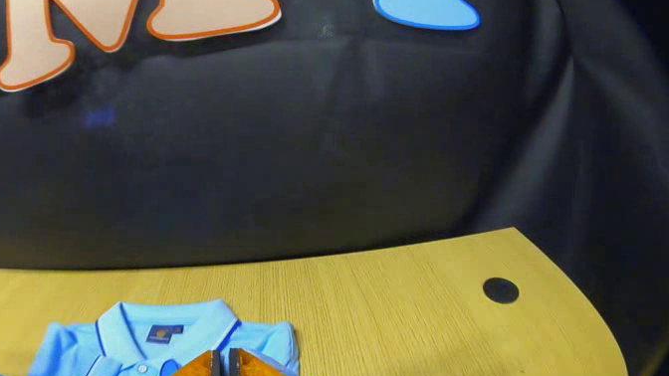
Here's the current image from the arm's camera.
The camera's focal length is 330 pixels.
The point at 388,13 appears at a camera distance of 337 mm.
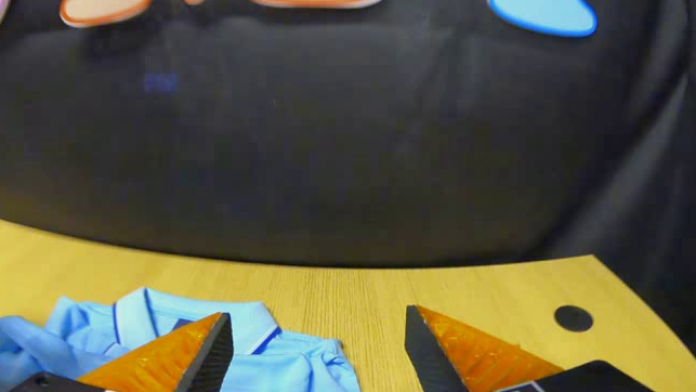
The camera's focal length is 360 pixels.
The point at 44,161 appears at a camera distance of 314 mm.
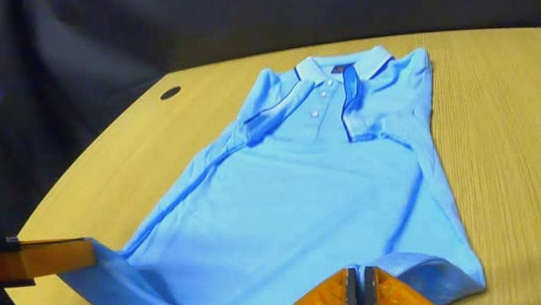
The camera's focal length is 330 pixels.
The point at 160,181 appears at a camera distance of 447 mm.
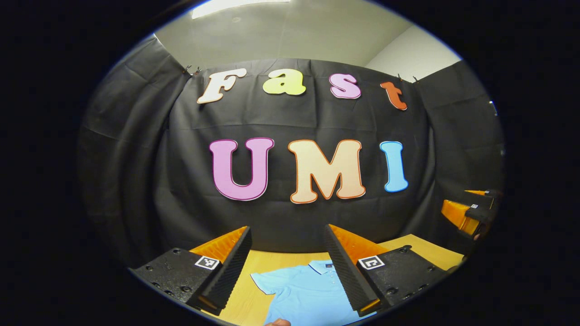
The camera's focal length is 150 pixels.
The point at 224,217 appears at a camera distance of 580 mm.
